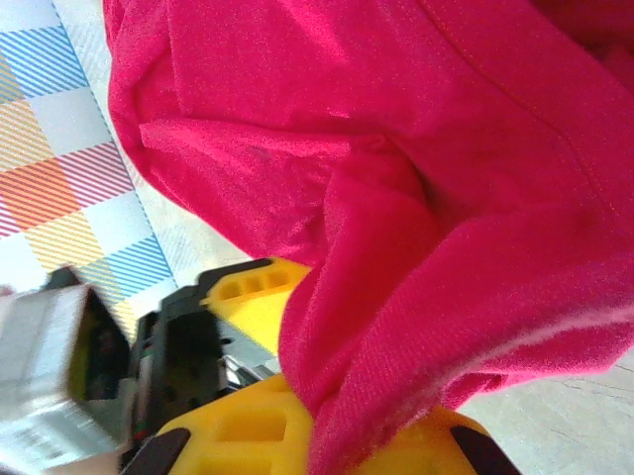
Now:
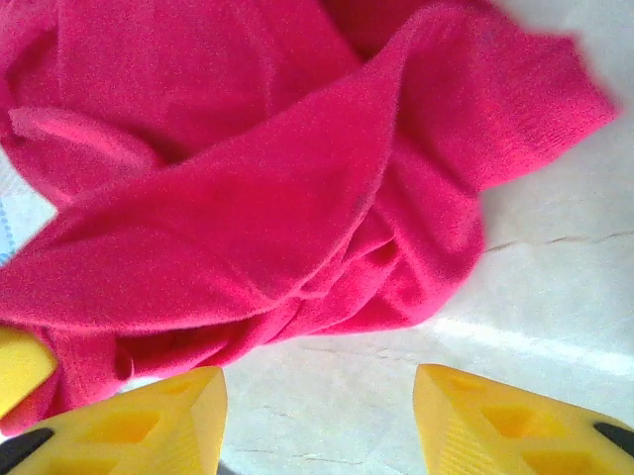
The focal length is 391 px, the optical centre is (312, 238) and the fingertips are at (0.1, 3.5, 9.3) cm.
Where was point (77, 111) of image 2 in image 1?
[202, 118]
